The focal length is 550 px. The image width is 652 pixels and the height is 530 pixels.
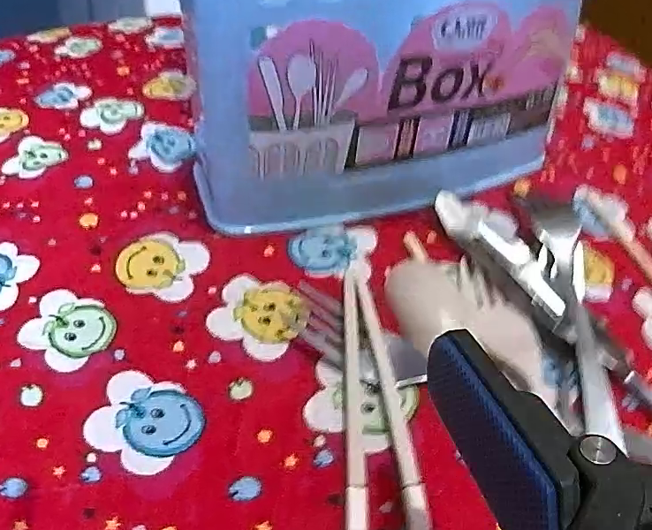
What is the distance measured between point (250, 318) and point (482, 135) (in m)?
0.137

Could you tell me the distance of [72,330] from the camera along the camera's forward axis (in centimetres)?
19.3

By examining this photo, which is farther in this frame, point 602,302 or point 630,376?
point 602,302

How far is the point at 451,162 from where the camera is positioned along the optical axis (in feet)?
0.821

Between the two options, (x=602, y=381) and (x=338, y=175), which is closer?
(x=602, y=381)

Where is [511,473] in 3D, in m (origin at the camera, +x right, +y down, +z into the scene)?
(0.033, 0.036, 0.084)

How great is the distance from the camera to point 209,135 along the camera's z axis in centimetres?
20.9

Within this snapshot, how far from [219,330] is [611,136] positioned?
27.8cm

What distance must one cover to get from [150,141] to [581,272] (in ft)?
0.755

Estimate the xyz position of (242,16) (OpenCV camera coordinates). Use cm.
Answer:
(-2.6, -8.3, 16.9)

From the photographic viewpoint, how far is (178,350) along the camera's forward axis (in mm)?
191

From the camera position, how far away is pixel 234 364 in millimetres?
191

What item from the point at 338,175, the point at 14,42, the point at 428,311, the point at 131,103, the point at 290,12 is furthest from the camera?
the point at 14,42

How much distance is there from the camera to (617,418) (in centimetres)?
18.1

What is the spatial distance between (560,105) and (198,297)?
0.913 feet

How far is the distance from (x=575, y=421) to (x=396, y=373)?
0.232 ft

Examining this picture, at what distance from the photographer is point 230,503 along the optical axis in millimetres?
155

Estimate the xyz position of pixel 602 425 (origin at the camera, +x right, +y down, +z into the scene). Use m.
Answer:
(0.100, 0.059, 0.171)

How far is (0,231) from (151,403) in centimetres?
12.1

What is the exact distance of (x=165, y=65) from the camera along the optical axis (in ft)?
1.149

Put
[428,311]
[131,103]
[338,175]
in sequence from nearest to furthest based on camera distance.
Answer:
[428,311], [338,175], [131,103]

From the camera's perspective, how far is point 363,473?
0.159 meters
